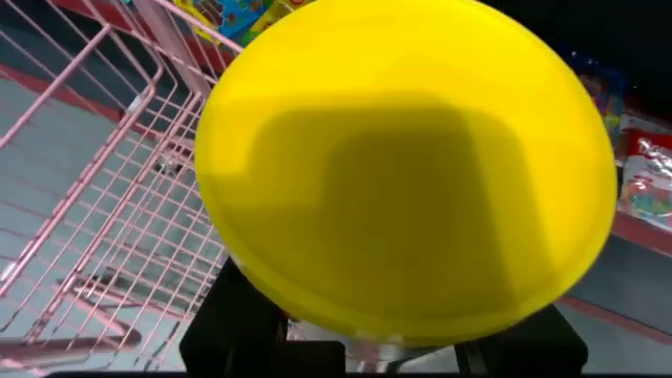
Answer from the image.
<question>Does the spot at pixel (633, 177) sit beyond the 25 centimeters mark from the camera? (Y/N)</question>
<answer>Y</answer>
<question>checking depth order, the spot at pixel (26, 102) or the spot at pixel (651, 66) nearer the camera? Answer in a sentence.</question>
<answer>The spot at pixel (651, 66) is closer.</answer>
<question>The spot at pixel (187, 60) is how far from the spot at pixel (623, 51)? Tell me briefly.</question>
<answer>Roughly 75.3 centimeters in a straight line.</answer>
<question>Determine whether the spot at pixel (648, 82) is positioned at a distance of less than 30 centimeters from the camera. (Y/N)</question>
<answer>N</answer>
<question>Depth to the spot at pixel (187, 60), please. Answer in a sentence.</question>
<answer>Its depth is about 40.9 centimeters.</answer>
